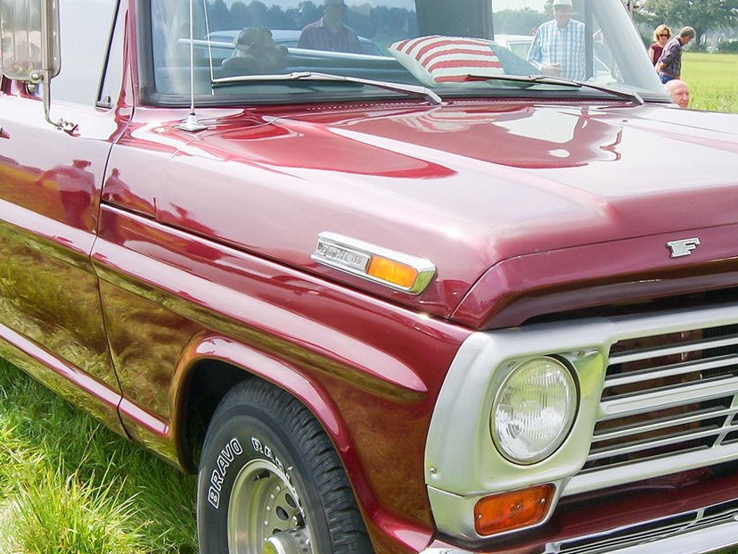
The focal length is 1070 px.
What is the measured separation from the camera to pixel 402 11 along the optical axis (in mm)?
3374

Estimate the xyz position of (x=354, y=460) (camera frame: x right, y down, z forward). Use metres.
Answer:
(-0.03, 0.36, 2.12)

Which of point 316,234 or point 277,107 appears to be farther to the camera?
point 277,107

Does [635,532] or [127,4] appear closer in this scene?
[635,532]

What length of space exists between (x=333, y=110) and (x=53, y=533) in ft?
4.79

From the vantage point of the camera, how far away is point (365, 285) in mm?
2091

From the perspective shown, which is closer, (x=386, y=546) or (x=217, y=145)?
(x=386, y=546)

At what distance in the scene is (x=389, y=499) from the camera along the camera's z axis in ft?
6.76

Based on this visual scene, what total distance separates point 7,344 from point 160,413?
1134 mm

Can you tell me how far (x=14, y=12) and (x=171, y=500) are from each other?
1558mm

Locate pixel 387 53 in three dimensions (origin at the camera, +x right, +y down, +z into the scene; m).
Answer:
(0.06, -0.69, 3.33)

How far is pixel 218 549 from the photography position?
8.80 ft

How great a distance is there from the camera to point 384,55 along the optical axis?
332 centimetres

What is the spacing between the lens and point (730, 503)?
2.17 meters

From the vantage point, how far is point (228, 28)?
309 cm

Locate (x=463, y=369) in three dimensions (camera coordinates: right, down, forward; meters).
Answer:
(0.16, 0.16, 1.85)

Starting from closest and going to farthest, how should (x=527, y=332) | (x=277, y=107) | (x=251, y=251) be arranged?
1. (x=527, y=332)
2. (x=251, y=251)
3. (x=277, y=107)

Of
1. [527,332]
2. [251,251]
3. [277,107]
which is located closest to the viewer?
[527,332]

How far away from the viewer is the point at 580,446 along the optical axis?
1.97 metres

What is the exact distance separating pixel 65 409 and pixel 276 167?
7.00ft

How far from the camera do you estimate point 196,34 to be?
3.09 m

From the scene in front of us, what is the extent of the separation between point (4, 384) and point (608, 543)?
330cm

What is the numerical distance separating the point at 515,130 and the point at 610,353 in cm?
99
